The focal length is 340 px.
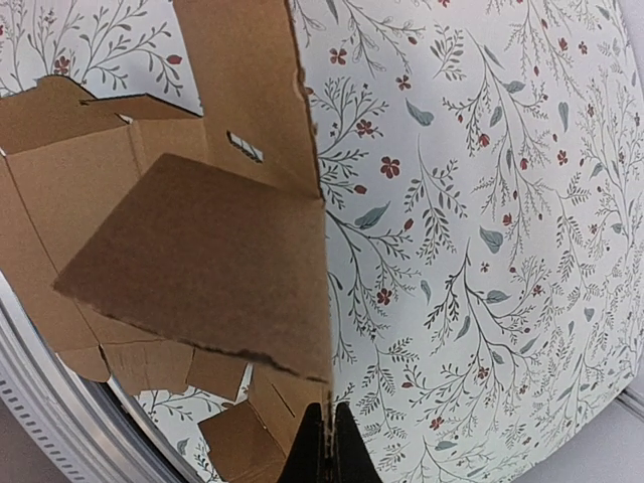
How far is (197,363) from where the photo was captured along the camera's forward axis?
243 millimetres

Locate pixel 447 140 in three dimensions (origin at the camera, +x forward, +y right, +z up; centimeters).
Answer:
(26.0, 10.1, 8.1)

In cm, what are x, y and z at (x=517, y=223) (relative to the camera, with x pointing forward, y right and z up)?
(29.2, 18.5, 1.5)

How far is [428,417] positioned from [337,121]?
30.6cm

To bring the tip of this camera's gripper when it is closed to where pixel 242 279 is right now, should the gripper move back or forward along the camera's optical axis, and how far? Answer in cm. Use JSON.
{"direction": "back", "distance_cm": 4.0}

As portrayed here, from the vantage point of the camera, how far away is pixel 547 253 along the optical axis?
0.31 metres

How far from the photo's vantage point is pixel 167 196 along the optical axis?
0.06 meters

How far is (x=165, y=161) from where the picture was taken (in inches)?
2.72

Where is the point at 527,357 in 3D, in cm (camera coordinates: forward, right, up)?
(33.8, 23.9, -13.8)

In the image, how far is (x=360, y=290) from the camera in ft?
0.90

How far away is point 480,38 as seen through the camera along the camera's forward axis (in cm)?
24.6

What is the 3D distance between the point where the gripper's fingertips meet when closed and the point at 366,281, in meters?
0.18

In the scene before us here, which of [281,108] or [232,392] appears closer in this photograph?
[281,108]

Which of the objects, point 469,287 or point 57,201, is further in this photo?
point 469,287

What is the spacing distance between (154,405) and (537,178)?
0.42 metres

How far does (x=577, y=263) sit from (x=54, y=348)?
1.747 feet

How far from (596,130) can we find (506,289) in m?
0.22

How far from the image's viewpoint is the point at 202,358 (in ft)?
0.79

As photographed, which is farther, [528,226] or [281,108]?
[528,226]

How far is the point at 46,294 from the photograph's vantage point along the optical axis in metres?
0.19

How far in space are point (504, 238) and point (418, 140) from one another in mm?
128

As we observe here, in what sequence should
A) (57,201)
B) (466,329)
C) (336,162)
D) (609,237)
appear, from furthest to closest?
(609,237) > (466,329) > (336,162) > (57,201)

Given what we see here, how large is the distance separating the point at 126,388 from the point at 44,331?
0.277 feet

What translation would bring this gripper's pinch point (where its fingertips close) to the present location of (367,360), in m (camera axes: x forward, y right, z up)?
(0.196, 0.038, -0.054)

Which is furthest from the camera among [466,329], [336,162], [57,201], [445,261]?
[466,329]

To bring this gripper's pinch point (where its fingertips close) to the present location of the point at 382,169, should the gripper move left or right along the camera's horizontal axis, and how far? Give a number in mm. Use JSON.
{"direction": "right", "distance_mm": 44}

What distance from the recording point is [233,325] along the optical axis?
4.6 cm
